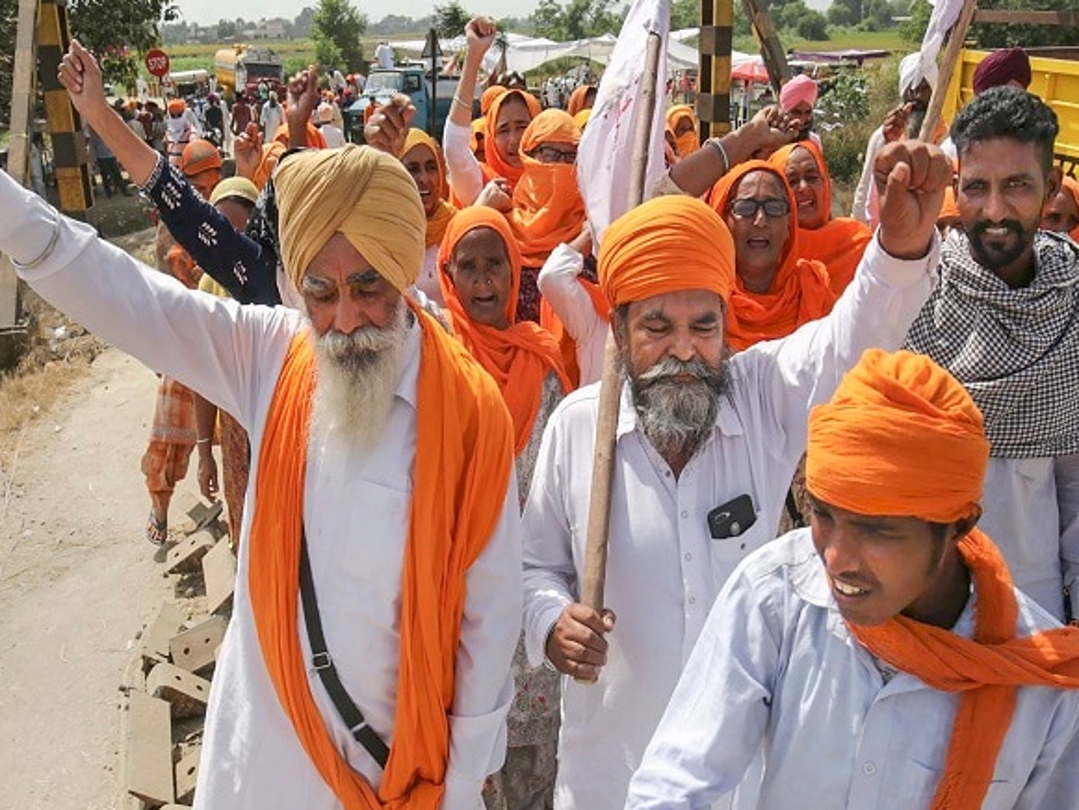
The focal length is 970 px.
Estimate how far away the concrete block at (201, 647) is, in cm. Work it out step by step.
Edges: (169, 642), (221, 642)
Actual span ~ 21.5 cm
Span in the image = 221 - 169 = 52 px
Distance from the camera = focal length * actual span / span in the image = 970 * 21.5 / 52 = 401.1 cm
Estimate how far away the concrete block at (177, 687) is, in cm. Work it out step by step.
Edges: (145, 679), (206, 705)
Actual span ~ 25.9 cm
Span in the image = sqrt((206 - 145)**2 + (705 - 679)**2) = 66 px
Distance from the camera = focal length * actual span / span in the image = 970 * 25.9 / 66 = 380.7 cm
